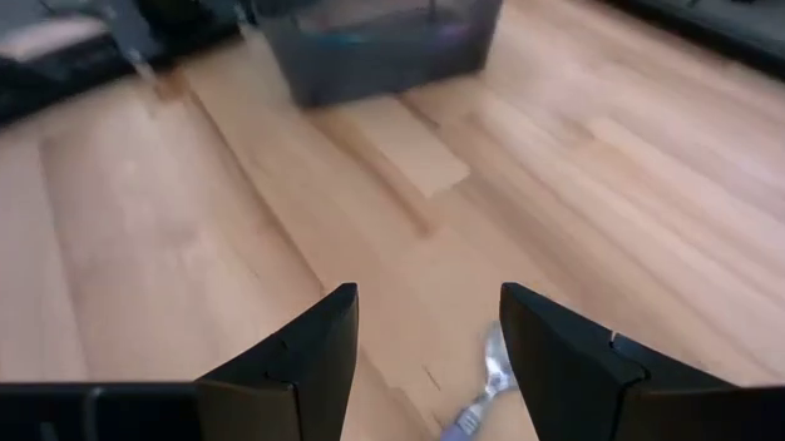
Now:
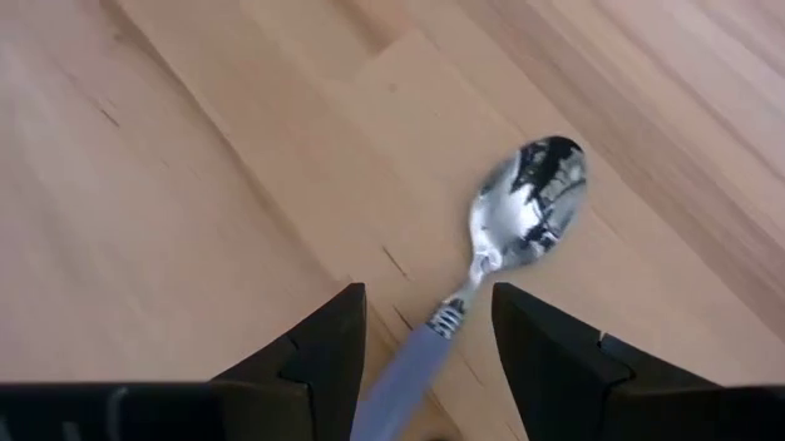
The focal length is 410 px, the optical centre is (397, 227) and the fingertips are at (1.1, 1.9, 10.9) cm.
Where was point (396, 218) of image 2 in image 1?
[434, 348]
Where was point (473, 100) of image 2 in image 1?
[488, 273]
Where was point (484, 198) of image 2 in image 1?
[493, 337]
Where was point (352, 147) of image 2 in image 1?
[406, 299]
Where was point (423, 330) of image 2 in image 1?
[452, 428]
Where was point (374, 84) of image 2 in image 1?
[421, 260]
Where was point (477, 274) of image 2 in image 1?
[491, 391]
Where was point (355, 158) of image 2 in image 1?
[408, 306]
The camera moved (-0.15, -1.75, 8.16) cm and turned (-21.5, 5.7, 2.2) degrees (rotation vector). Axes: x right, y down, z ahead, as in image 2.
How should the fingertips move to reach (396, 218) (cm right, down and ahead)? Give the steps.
In image 1: (434, 348)
Lens distortion: small
Corrected for the turn = (434, 348) rotated by (21.5, -5.7, -2.2) degrees = (394, 190)
Parallax in y = 190 - 218 = -28 px
Pixels from centre = 190 - 227 = -37 px
Depth = (focal length × move down - pixels from centre × move ahead) / parallax = (410 × (-1.75) - (-37) × 8.16) / (-28) = (-717.5 - (-301.92)) / (-28) = -415.58 / (-28) = 14.8 cm
Right of the camera = (x - centre x) × depth / focal length = (396 - 397) × 14.8 / 410 = 0.0 cm
Down from the camera = (y - centre y) × depth / focal length = (218 - 227) × 14.8 / 410 = -0.3 cm
Offset = (right, down, depth) - fingertips = (0.0, -0.3, 14.8) - (1.1, 1.9, 10.9) = (-1.1, -2.2, 3.9) cm
Between the fingers? no
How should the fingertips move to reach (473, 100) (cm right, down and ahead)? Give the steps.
In image 1: (488, 273)
Lens distortion: small
Corrected for the turn = (488, 273) rotated by (21.5, -5.7, -2.2) degrees = (446, 114)
Parallax in x = 446 - 473 = -27 px
Pixels from centre = 446 - 397 = 49 px
Depth = (focal length × move right - pixels from centre × move ahead) / parallax = (410 × (-0.15) - 49 × 8.16) / (-27) = (-61.5 - 399.84) / (-27) = -461.34 / (-27) = 17.1 cm
Right of the camera = (x - centre x) × depth / focal length = (473 - 397) × 17.1 / 410 = 3.2 cm
Down from the camera = (y - centre y) × depth / focal length = (100 - 227) × 17.1 / 410 = -5.3 cm
Offset = (right, down, depth) - fingertips = (3.2, -5.3, 17.1) - (1.1, 1.9, 10.9) = (2.1, -7.2, 6.2) cm
Between the fingers? no
